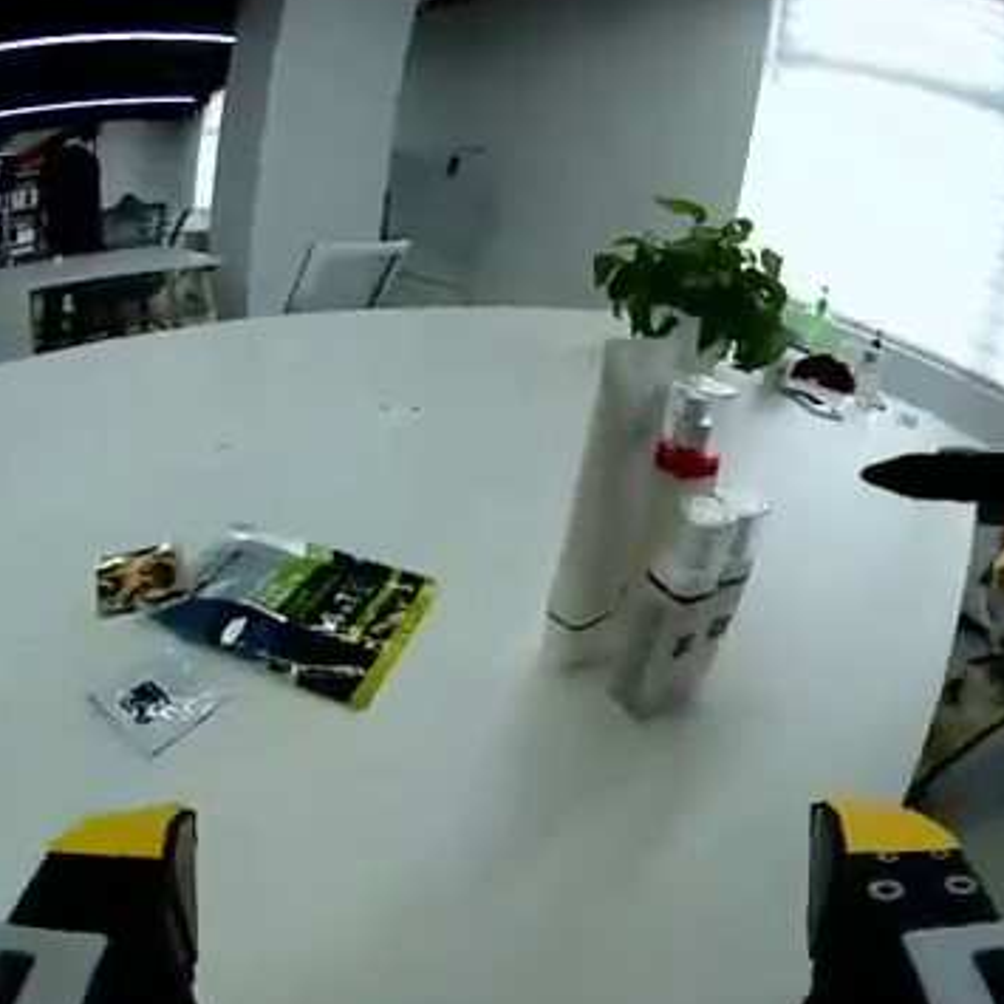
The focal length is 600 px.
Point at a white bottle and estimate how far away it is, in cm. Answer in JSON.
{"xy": [657, 671], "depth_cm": 29.8}
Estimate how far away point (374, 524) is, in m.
0.45
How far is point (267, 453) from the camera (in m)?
0.53
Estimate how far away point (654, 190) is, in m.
2.38
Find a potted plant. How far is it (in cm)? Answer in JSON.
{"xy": [702, 287], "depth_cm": 90.4}
